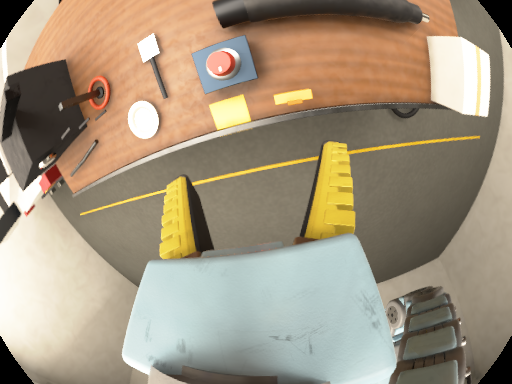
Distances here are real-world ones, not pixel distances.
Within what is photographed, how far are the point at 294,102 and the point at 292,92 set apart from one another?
0.080 ft

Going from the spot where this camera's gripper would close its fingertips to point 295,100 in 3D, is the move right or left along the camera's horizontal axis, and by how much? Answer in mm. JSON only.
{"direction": "right", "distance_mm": 91}

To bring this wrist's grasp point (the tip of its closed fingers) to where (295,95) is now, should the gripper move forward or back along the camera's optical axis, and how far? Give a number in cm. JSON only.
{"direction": "forward", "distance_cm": 21.9}

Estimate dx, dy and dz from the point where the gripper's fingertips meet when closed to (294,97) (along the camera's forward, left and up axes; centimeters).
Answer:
(22.2, -9.0, 20.2)

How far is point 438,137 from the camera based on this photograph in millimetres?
1168

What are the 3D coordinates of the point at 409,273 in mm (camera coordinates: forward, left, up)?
(3096, -4106, -2180)

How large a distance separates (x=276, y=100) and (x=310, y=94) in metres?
0.082

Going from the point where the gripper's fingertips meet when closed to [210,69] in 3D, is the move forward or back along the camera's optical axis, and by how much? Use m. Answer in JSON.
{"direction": "forward", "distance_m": 0.169}

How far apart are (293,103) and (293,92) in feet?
0.087

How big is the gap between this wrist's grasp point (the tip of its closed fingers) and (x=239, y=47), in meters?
0.370

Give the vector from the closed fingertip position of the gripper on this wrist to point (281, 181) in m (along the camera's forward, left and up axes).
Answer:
(1.506, -0.240, 0.082)

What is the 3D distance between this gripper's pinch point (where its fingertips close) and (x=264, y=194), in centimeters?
160.8

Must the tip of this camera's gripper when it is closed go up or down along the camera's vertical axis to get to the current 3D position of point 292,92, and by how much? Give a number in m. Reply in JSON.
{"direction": "up", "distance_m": 0.211}

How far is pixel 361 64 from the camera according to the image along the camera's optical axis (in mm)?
367

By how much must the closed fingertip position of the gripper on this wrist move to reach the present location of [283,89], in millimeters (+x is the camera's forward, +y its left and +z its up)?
(305, -80, 278)

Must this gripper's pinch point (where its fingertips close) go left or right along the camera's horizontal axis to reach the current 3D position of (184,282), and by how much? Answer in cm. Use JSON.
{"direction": "left", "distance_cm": 2.2}

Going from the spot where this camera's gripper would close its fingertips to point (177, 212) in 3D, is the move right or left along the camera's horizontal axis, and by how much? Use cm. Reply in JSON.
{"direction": "left", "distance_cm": 4.6}

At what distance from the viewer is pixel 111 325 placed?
2622 millimetres

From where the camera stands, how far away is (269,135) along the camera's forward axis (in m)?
1.382

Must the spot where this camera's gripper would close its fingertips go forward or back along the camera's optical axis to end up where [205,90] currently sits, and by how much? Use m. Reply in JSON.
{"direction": "forward", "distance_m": 0.243}
